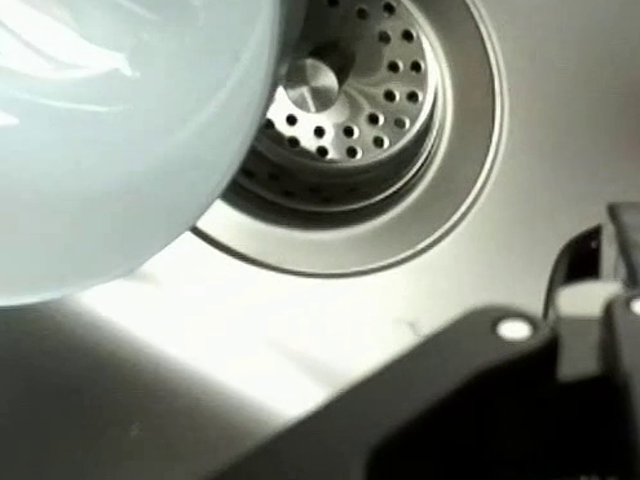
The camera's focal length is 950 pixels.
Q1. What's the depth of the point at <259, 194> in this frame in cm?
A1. ~30.3 centimetres

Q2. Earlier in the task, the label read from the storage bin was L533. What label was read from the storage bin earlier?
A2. L533

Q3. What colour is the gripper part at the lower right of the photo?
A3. Mostly black

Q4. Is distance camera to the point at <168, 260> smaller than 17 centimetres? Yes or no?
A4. no

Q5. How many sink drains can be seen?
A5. One

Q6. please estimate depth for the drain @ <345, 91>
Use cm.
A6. ~27.9 centimetres

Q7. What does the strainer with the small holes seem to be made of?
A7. It seems to be made of shiny metal, probably stainless steel.

